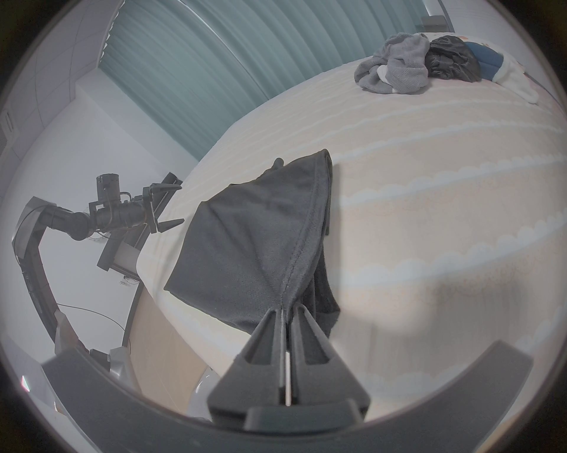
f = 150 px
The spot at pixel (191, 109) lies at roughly 143 cm from the camera.
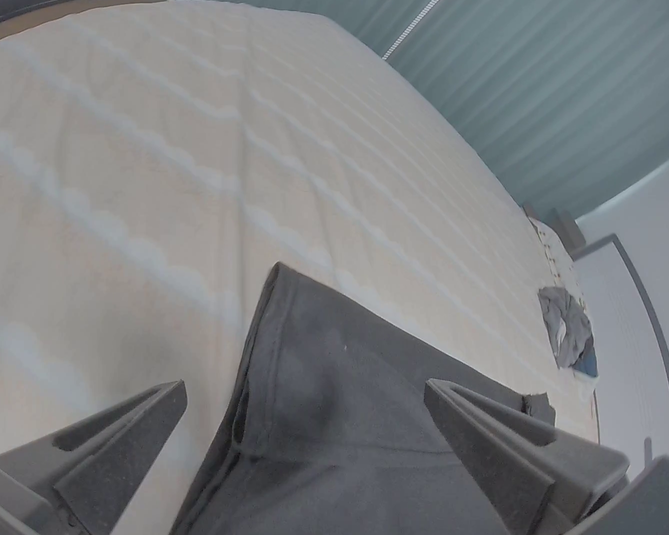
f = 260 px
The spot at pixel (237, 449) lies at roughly 10 cm from the camera.
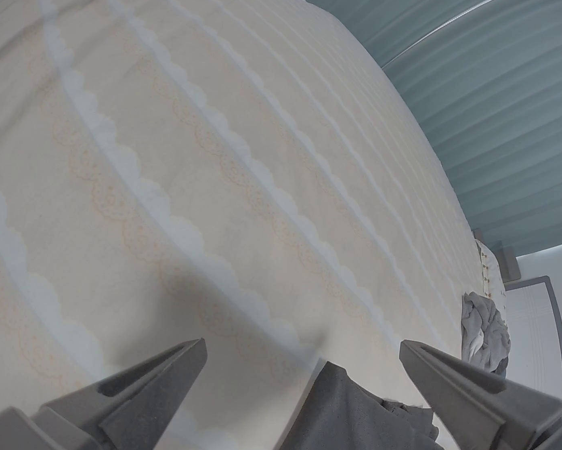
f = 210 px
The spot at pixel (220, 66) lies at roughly 17 cm from the camera.
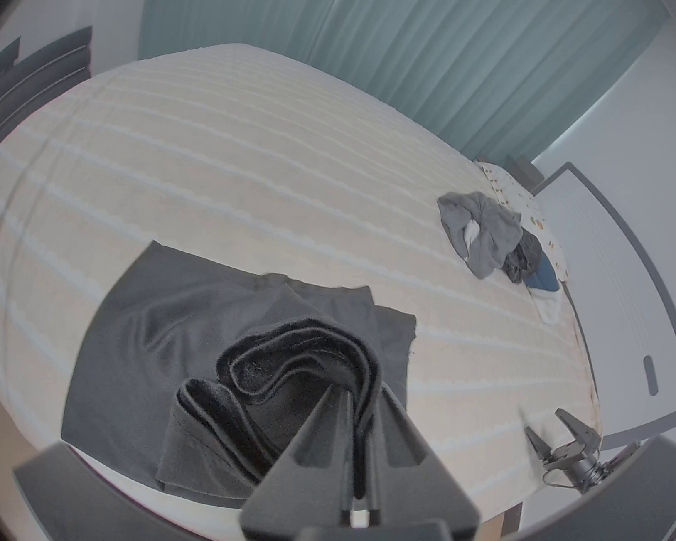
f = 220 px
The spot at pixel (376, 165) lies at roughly 45 cm from the camera.
